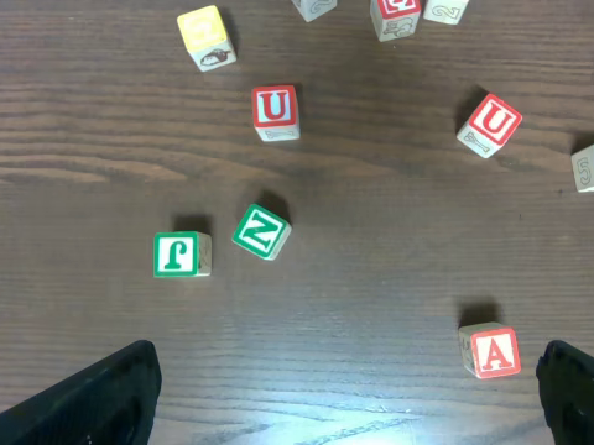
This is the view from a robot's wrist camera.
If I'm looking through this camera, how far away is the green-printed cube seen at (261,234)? 27.3 cm
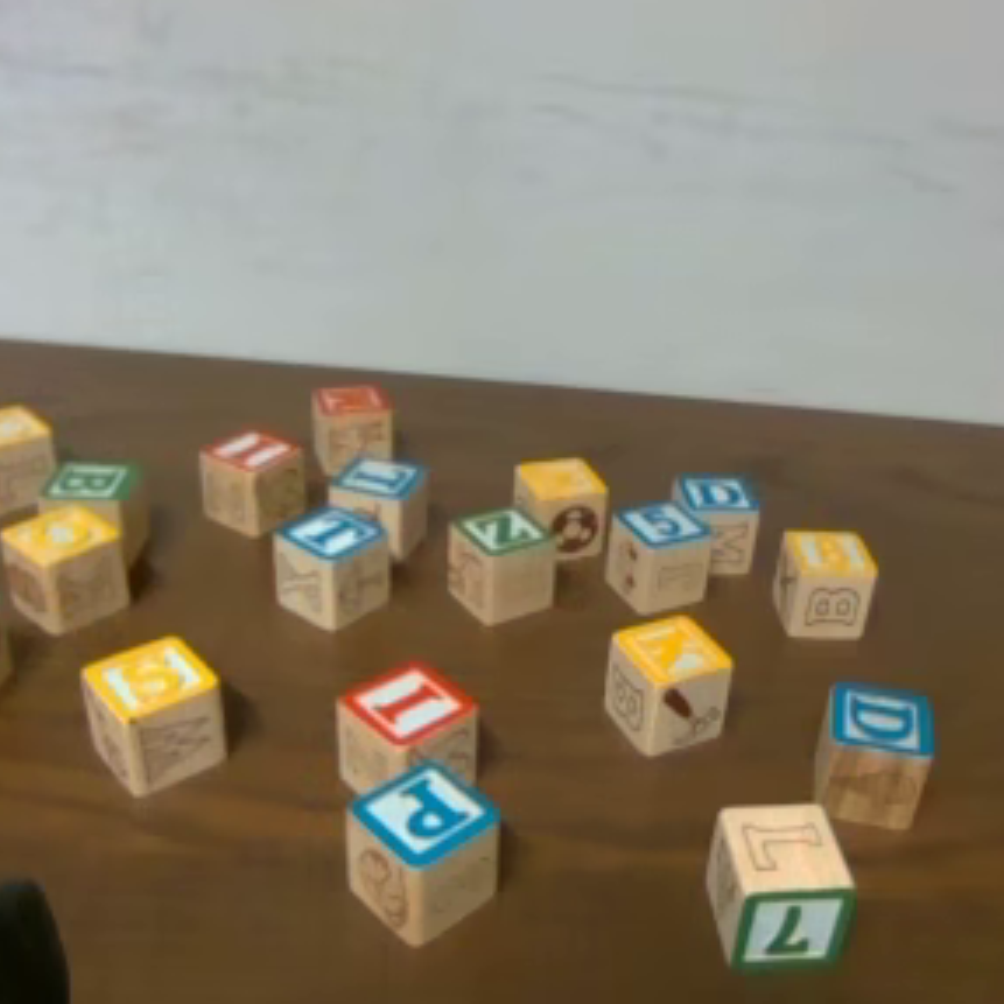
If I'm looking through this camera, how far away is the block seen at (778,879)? 28.8 cm
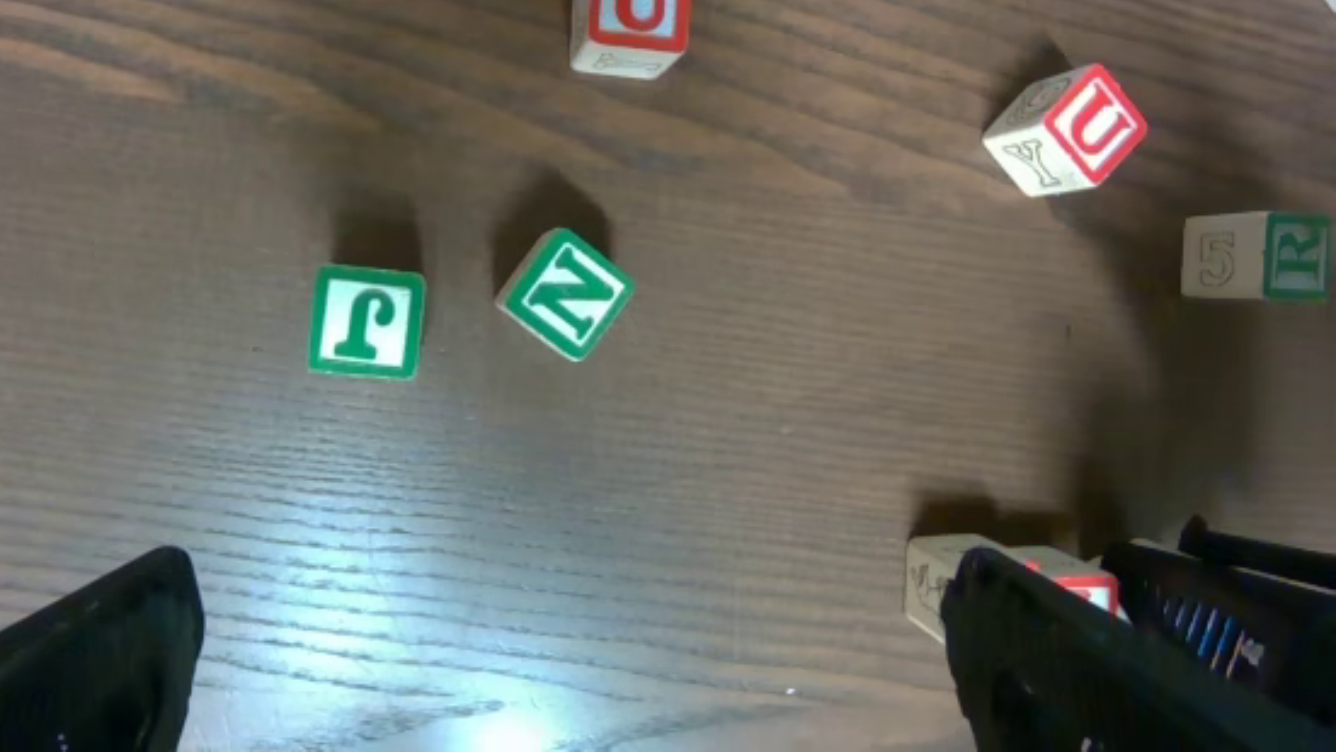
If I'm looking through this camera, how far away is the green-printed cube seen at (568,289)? 22.9 cm
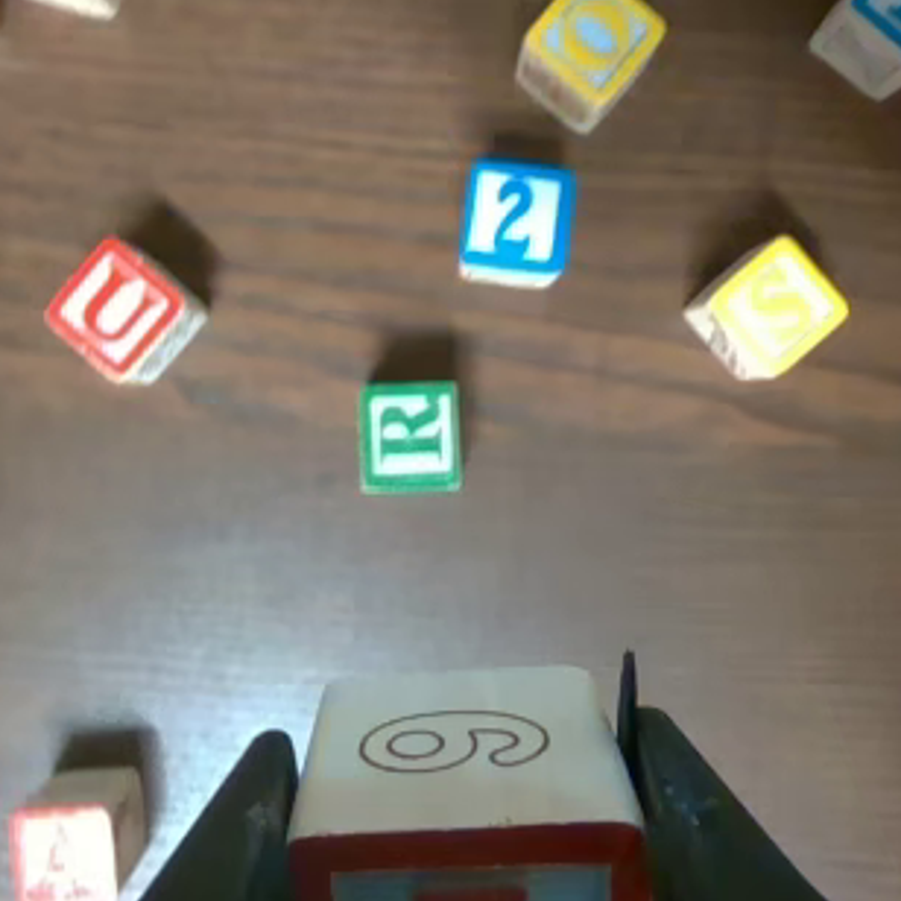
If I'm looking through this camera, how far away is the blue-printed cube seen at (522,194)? 26.7 cm
